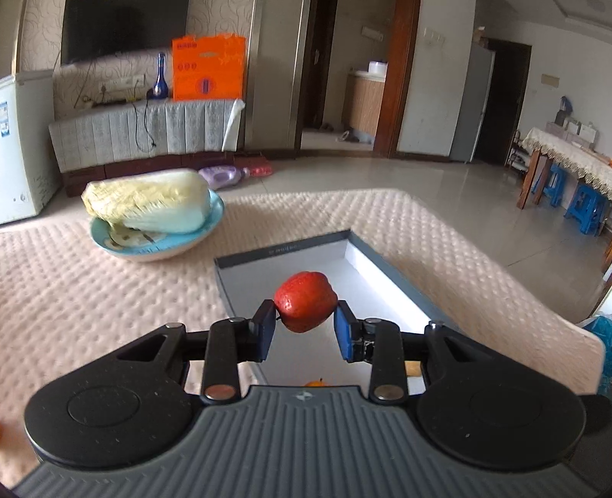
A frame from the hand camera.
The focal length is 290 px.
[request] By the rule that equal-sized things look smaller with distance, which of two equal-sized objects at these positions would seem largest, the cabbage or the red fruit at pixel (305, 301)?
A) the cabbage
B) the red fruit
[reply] B
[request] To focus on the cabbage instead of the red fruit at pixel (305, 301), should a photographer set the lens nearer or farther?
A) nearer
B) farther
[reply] B
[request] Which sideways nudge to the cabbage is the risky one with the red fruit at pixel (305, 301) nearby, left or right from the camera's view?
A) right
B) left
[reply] A
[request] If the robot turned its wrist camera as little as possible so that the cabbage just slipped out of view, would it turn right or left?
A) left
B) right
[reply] B
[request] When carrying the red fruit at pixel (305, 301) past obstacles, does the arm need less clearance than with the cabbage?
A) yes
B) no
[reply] A
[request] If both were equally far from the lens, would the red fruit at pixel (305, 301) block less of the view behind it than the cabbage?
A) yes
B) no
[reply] A
